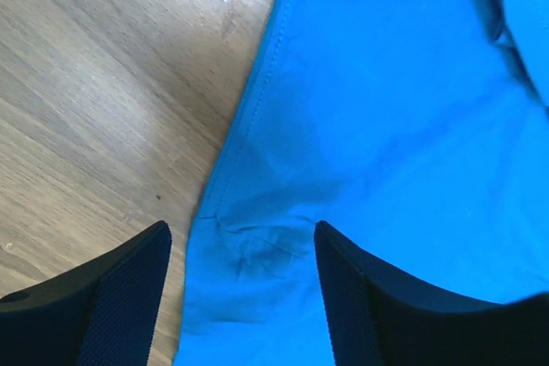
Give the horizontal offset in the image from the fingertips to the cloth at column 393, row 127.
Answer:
Right by 73 mm.
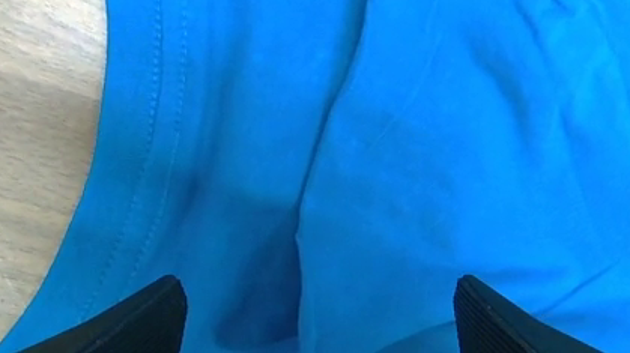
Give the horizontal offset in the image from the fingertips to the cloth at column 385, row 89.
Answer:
Right by 20 mm.
